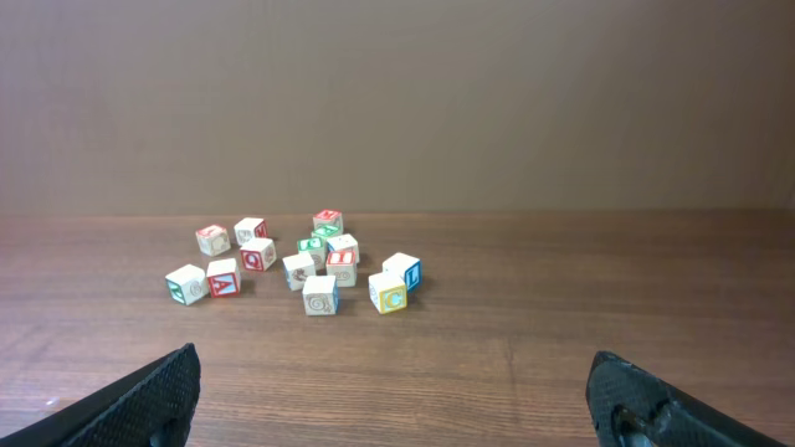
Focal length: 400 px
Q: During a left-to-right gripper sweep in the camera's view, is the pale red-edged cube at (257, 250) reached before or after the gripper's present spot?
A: Before
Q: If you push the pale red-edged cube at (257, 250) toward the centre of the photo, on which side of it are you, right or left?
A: Left
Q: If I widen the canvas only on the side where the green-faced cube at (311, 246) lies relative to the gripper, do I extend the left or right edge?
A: Left
